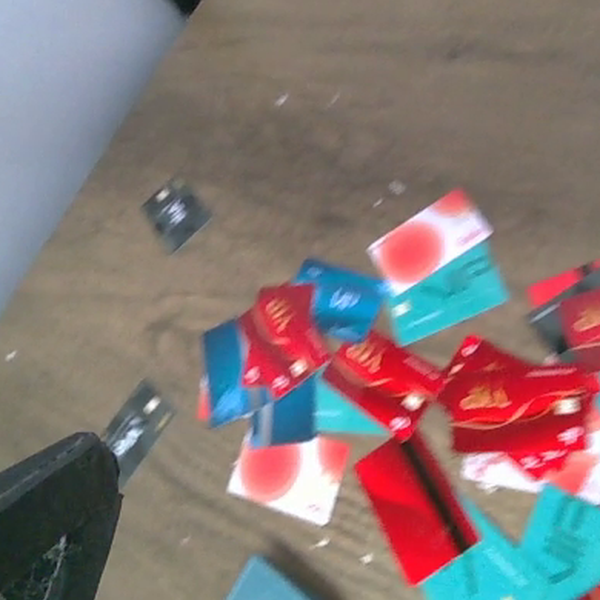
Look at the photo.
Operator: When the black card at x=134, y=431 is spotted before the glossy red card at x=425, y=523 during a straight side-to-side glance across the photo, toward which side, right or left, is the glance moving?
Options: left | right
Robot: right
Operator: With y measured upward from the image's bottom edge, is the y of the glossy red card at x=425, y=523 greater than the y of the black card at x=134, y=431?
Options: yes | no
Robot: no
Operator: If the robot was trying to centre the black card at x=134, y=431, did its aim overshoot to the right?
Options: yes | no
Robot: yes
